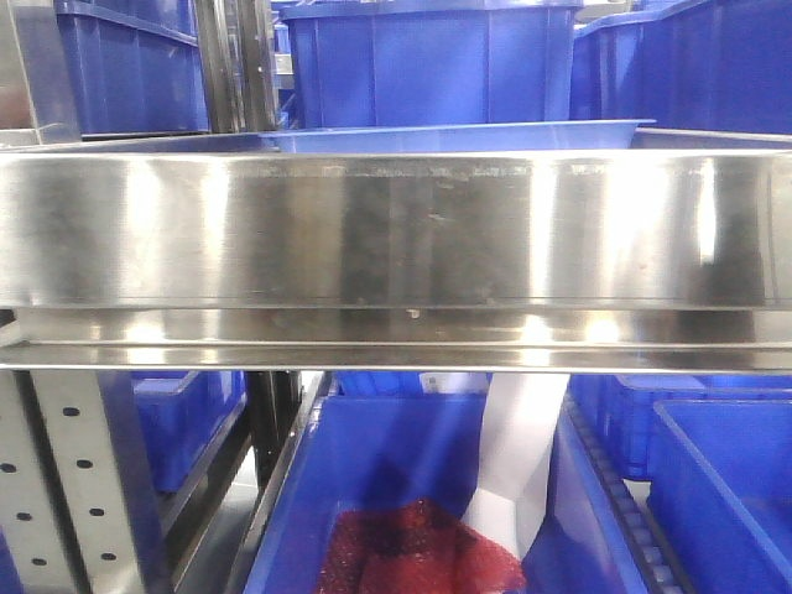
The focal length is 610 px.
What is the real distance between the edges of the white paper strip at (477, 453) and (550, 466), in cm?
10.7
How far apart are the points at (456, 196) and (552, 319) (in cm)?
8.8
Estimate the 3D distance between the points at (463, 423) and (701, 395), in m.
0.368
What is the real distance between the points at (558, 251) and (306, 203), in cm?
11.1
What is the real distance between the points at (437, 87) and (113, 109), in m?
0.424
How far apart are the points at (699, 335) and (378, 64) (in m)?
0.546
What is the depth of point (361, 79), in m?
0.739
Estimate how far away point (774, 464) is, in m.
0.905
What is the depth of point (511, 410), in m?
0.852
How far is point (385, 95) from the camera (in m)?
0.740
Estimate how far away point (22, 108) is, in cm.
38.4
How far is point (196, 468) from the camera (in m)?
0.990
